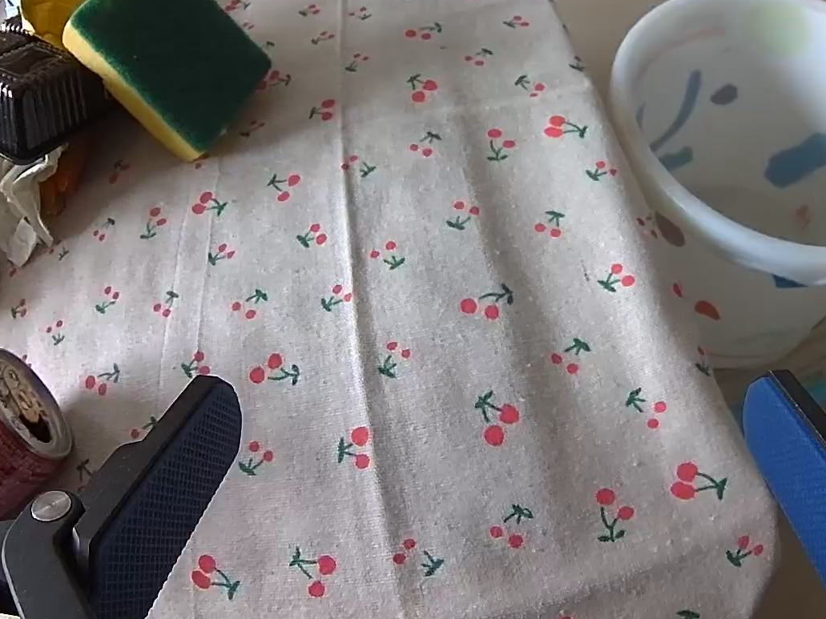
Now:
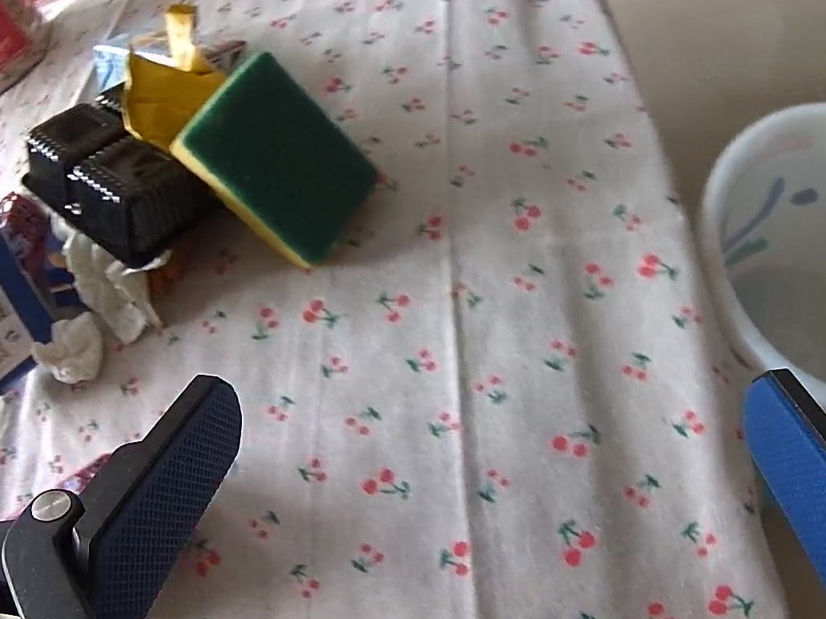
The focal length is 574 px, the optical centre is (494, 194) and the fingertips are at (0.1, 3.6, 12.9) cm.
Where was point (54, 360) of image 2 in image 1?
out of view
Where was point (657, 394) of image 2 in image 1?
[575, 250]
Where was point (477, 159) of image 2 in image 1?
[372, 47]
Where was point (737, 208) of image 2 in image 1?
[652, 102]
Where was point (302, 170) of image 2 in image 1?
[190, 52]
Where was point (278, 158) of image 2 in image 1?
[166, 38]
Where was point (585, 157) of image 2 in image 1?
[483, 37]
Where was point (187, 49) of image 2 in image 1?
out of view
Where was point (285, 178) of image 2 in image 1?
[172, 58]
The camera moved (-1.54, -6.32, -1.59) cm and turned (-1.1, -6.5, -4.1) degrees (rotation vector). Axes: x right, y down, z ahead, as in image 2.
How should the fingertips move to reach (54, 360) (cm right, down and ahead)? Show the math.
Same point in image 1: out of view, so can't triangulate
Depth ≈ 22.3 cm
Right of the camera ≈ -22.8 cm
Down from the camera ≈ 8.6 cm
Offset = (right, down, depth) - fingertips = (-22.8, 8.6, 22.3) - (0.1, 3.6, 12.9) = (-22.9, 5.0, 9.4) cm
Between the fingers? no
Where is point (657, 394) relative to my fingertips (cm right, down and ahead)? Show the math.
Same point in image 1: (575, 250)
Lens distortion: too large to triangulate
Depth ≈ 21.6 cm
Right of the camera ≈ 6.6 cm
Down from the camera ≈ 8.1 cm
Offset = (right, down, depth) - fingertips = (6.6, 8.1, 21.6) - (0.1, 3.6, 12.9) = (6.5, 4.5, 8.7) cm
Between the fingers? no
